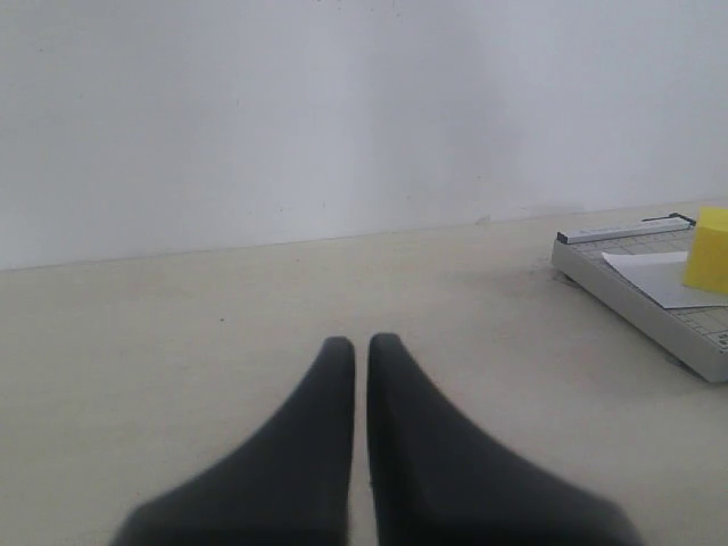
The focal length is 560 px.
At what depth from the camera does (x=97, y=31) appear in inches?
20.81

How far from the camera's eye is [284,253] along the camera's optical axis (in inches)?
25.28

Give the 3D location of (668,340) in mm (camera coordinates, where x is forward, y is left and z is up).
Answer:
(453, -246, -74)

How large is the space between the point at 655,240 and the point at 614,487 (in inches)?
13.11

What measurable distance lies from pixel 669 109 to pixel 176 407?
0.691 metres

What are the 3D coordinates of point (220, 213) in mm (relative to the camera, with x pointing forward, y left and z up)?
(637, 161, 39)

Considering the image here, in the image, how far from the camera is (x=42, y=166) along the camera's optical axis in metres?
0.568

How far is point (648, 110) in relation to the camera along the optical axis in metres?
0.726

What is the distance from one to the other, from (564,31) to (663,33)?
0.446 feet

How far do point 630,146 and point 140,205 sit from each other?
2.019ft

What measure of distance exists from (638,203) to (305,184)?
1.560 feet

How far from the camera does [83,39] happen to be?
0.529m

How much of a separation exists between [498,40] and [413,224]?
0.235 m

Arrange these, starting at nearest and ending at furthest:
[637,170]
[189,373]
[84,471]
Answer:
[84,471] → [189,373] → [637,170]

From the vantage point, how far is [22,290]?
55.7cm

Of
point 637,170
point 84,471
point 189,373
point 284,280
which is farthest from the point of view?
point 637,170

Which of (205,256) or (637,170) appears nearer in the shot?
(205,256)

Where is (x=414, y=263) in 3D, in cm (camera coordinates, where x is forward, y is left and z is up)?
(62.3, -5.9, -1.7)

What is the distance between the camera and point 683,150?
2.524 feet

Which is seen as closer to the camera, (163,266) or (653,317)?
(653,317)

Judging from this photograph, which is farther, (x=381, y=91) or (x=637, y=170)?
(x=637, y=170)

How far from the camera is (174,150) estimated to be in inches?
23.38

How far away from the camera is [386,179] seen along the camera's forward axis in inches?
26.46
